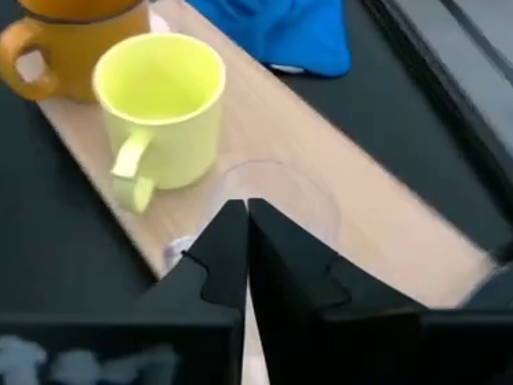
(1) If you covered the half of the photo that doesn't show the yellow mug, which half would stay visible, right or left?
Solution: left
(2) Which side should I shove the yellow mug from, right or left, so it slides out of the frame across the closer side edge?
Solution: right
